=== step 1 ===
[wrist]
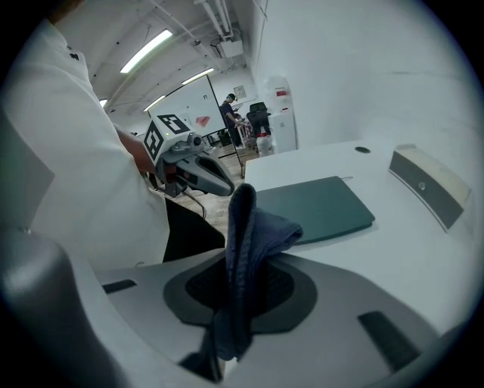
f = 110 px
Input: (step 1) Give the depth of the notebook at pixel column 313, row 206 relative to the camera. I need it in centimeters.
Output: 20.1
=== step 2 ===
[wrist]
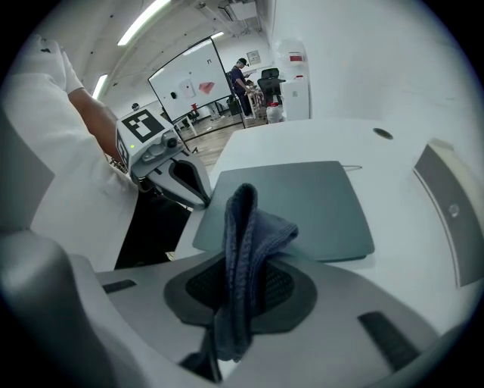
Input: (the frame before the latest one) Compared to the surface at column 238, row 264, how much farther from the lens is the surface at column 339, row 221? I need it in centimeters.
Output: 7.4
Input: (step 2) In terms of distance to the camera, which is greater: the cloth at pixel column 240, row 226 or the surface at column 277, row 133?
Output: surface at column 277, row 133
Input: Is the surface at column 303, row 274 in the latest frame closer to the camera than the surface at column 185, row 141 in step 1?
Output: yes
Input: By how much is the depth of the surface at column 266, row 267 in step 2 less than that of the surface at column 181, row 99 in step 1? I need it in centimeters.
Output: 127.7
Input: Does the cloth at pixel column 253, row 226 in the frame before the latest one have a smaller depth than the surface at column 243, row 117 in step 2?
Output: yes
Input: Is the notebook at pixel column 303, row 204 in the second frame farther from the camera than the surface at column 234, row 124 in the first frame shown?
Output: no
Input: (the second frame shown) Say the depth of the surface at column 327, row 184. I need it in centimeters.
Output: 13.7
